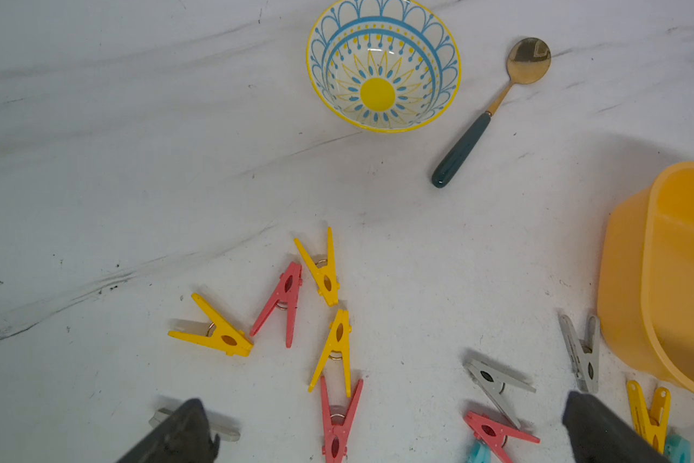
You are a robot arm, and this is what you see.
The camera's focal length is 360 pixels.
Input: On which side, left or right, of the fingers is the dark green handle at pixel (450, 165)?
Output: Right
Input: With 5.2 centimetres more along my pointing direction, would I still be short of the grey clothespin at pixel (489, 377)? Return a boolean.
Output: True
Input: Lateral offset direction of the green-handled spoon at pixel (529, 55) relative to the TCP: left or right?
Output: Right
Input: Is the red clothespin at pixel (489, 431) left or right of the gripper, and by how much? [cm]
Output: Right 8.3 centimetres
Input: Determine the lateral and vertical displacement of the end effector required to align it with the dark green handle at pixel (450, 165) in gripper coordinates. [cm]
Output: Right 6.5 centimetres; down 2.6 centimetres
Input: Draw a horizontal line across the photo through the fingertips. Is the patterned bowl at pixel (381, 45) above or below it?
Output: Above
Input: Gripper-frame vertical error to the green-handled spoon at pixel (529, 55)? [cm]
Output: Up 4.9 centimetres
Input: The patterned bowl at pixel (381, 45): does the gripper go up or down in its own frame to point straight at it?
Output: Up
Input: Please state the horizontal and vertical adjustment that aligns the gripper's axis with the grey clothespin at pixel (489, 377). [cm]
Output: Right 8.6 centimetres; down 14.6 centimetres
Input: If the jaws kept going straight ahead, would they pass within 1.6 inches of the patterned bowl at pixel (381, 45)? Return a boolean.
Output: False
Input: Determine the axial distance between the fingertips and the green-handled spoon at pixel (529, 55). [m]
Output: 0.309 metres
